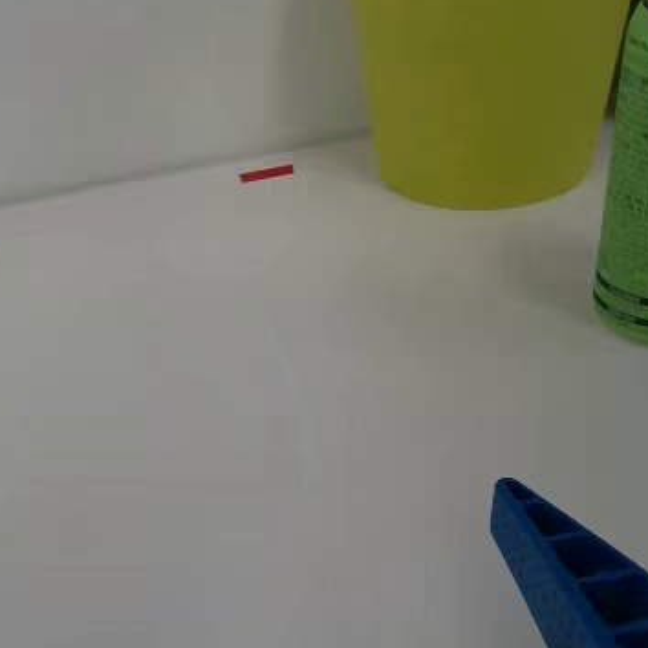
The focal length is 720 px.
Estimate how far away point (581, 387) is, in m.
0.341
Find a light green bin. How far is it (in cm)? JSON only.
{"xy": [493, 6], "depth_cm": 41.3}
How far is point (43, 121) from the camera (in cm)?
61.2
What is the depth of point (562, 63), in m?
0.438
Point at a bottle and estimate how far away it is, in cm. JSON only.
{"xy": [641, 171], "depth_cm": 32.0}
